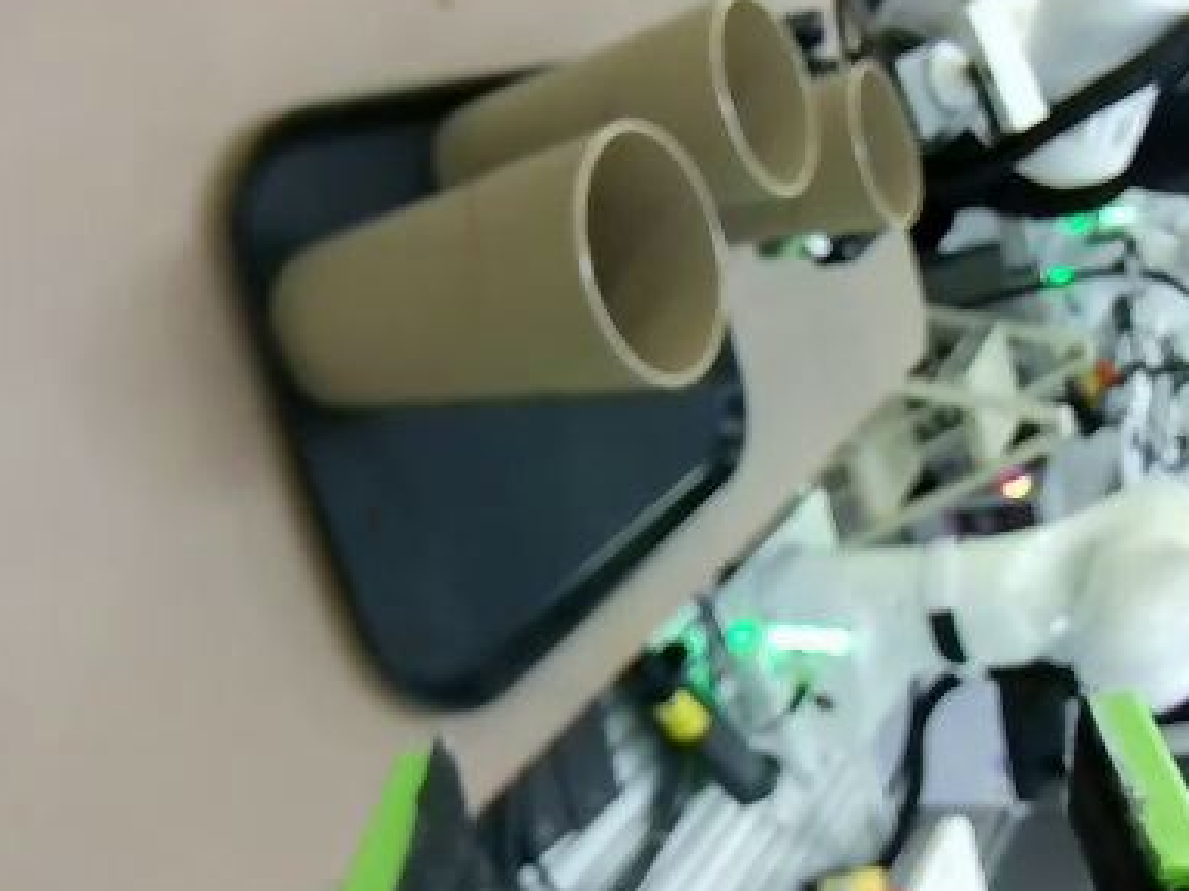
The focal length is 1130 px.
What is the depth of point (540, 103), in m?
0.467
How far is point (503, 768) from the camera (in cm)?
48.4
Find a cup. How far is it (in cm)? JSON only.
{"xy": [549, 276], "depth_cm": 33.2}
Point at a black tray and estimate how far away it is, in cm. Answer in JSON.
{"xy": [481, 524], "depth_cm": 49.9}
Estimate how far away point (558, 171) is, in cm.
33.9
